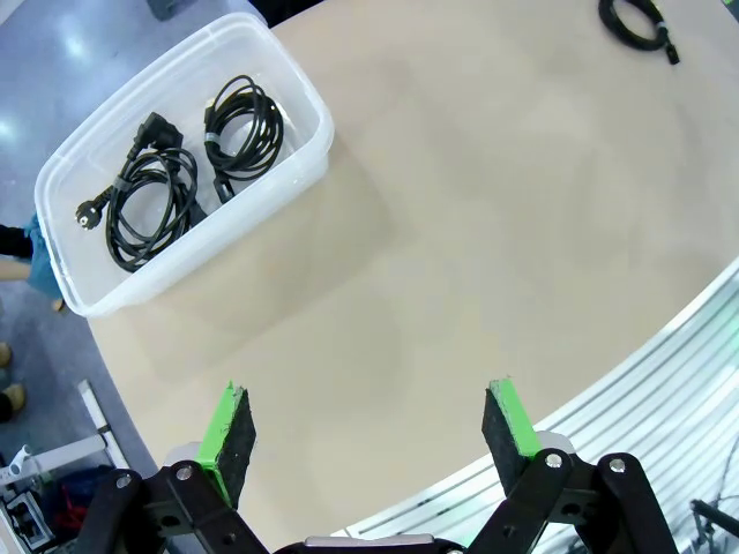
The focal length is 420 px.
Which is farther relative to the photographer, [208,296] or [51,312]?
[51,312]

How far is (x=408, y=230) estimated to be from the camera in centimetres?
45.2

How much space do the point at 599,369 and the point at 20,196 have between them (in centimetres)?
231.3

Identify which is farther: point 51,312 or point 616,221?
point 51,312

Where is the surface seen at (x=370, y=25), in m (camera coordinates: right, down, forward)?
(0.002, -0.340, 0.477)

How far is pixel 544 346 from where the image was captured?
42.9cm

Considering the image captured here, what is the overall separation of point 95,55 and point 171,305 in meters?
1.928

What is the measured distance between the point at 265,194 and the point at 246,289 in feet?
0.451

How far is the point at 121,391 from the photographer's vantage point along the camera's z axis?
0.466 m

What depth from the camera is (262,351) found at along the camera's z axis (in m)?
0.455

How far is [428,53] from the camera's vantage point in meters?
0.467

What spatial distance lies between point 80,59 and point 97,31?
0.573 ft

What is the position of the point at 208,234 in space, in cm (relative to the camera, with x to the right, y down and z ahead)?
(-14.7, -4.6, 36.5)

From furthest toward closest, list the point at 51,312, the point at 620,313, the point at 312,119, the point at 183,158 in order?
the point at 51,312, the point at 183,158, the point at 620,313, the point at 312,119

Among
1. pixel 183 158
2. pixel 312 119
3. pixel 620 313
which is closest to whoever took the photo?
pixel 312 119

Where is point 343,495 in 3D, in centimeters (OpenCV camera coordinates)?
(-2.8, 23.9, 43.5)

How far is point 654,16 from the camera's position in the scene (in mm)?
436

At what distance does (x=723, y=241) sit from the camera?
41.5cm

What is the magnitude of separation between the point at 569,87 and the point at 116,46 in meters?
2.032

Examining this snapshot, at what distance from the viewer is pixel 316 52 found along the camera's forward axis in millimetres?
480

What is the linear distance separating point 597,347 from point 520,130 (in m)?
0.267

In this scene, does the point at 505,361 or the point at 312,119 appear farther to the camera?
the point at 505,361

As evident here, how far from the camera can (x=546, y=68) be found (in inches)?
17.83
